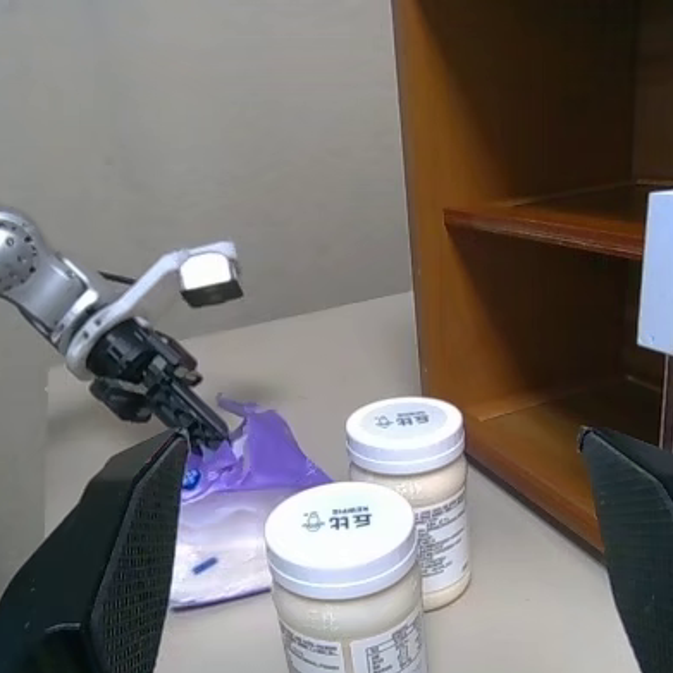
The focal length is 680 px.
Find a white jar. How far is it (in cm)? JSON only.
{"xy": [341, 537], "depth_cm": 25.3}
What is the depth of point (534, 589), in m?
0.353
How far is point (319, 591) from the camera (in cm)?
24.2
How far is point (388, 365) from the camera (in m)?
0.645
